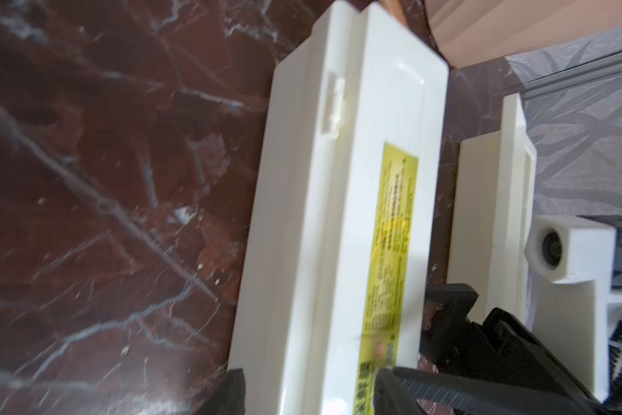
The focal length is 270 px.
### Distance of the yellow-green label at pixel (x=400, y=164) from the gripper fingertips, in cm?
12.1 cm

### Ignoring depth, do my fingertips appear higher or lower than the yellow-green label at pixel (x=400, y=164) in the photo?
lower

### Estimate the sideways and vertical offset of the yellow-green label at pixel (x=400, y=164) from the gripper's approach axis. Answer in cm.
right by 5.4 cm; up by 4.7 cm

